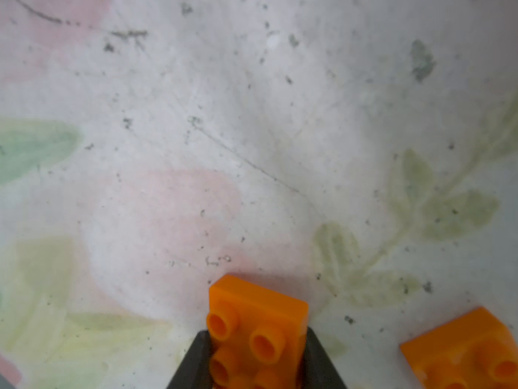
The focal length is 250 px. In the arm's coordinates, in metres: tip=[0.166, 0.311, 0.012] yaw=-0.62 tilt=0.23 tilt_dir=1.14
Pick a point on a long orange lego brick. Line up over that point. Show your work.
Long orange lego brick: at (259, 322)
Going straight down, the gripper lands at: (252, 344)
Error right in the image ~ 0.002 m
Error up in the image ~ 0.019 m
Image right, in the arm's axes = (cos(yaw), sin(yaw)) = (cos(-0.62), sin(-0.62)) = (0.814, -0.581)
Image up, in the arm's axes = (-sin(yaw), cos(yaw)) = (0.581, 0.814)
Move = error right * image right + error up * image up = 0.002 * (0.814, -0.581) + 0.019 * (0.581, 0.814) = (0.013, 0.014) m
Target = tip + move = (0.166, 0.311) + (0.013, 0.014) = (0.179, 0.325) m
Length of the move = sqrt(0.013**2 + 0.014**2) = 0.019 m
Lined up before moving (within 0.02 m)? 0.019 < 0.02, so yes
